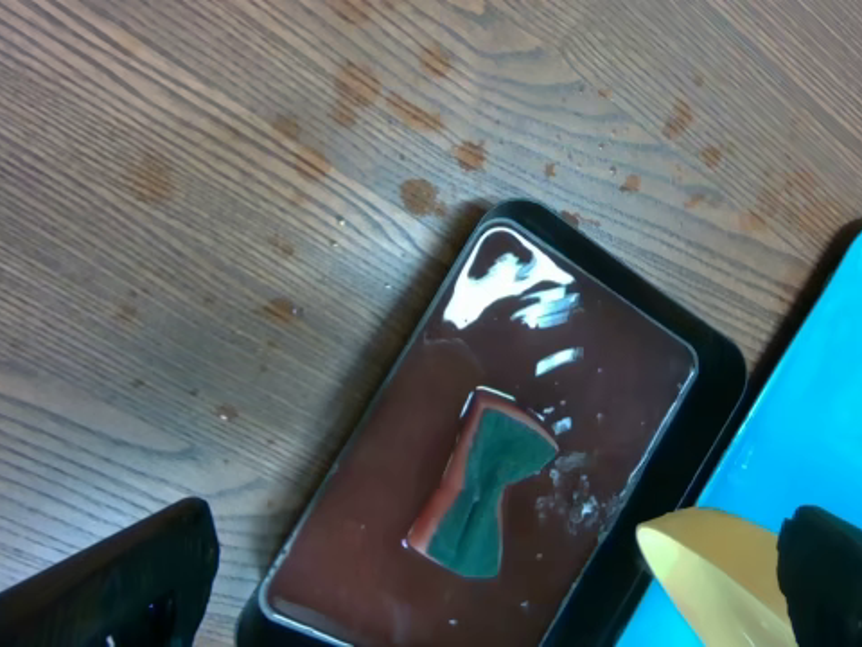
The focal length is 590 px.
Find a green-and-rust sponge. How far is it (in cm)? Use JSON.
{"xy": [483, 484], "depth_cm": 32.0}
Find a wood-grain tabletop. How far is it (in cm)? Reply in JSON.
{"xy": [158, 198], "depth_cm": 28.2}
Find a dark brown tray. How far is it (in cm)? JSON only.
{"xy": [372, 486], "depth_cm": 32.2}
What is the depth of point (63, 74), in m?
0.266
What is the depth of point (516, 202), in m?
0.327
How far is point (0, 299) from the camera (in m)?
0.268
